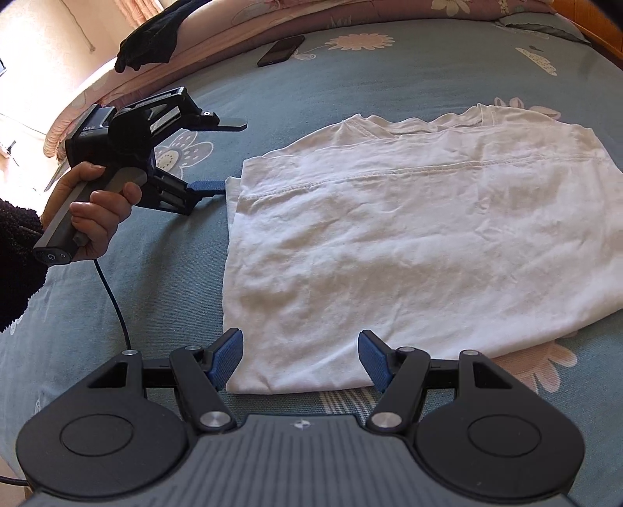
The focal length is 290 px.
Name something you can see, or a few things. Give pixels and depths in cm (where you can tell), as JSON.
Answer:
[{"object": "blue flowered bedspread", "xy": [409, 74], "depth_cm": 36.5}, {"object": "black phone", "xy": [280, 51], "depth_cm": 54.2}, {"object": "cable", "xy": [113, 300]}, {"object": "dark garment", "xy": [152, 35]}, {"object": "pink quilt", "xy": [241, 23], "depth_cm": 56.3}, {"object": "white T-shirt", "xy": [409, 242], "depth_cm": 22.0}]

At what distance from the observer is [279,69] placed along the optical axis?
48.2 cm

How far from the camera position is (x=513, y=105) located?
0.905ft

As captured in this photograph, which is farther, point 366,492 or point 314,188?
point 314,188

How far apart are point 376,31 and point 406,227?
61.4 centimetres

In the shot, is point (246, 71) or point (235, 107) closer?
point (235, 107)

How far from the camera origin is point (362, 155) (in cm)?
28.5

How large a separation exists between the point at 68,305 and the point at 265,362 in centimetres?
33.7

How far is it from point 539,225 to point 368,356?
0.213 metres

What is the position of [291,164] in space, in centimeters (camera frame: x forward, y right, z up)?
(30.3, -1.2, 11.3)

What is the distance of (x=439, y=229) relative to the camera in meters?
0.221

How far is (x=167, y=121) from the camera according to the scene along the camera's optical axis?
0.727 feet

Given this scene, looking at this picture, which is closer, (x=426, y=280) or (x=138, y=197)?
(x=426, y=280)

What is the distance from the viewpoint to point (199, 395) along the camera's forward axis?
65 mm

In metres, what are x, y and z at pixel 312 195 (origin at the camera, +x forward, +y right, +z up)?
(0.265, 0.009, 0.067)

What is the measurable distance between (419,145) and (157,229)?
0.322m

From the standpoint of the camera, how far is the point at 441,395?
0.503 feet

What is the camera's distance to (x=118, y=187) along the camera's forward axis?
224 mm
